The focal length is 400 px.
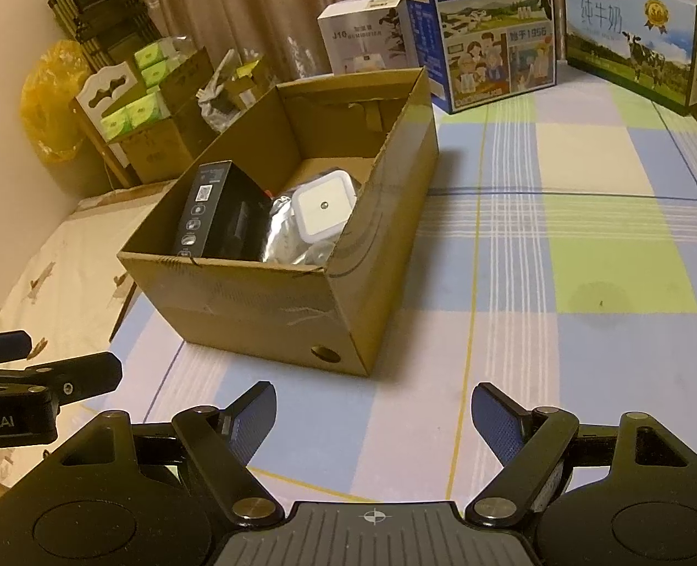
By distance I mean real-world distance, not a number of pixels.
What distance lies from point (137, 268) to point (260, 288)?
0.433 feet

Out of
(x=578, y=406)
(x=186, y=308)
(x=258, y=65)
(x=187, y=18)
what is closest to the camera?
(x=578, y=406)

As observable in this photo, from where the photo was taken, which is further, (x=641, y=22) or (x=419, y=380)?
(x=641, y=22)

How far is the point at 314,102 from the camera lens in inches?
20.48

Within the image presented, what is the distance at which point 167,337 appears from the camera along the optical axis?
427mm

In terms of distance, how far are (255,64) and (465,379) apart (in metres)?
1.220

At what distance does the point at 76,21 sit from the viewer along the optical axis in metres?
1.232

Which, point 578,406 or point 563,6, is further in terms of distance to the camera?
point 563,6

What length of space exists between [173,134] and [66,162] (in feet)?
2.287

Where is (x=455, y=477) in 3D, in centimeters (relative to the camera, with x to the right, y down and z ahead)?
(7.4, 13.7, 26.0)

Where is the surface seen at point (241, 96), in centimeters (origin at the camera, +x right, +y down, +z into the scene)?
(-35.3, -59.9, 120.3)

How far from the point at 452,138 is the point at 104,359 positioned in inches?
20.64

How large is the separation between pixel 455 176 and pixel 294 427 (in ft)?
1.149

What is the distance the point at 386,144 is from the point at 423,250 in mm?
132

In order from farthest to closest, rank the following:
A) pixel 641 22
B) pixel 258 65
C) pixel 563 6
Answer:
pixel 258 65
pixel 563 6
pixel 641 22

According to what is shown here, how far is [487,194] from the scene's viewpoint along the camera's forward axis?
0.453 metres

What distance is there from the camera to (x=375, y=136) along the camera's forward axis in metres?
0.529

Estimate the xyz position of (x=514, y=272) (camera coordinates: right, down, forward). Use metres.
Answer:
(0.157, -0.010, 0.368)

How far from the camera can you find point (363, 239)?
29.3cm

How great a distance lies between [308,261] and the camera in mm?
390

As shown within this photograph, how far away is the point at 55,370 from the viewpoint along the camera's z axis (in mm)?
135

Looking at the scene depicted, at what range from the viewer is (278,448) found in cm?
31.1

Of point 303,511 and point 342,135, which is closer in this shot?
point 303,511
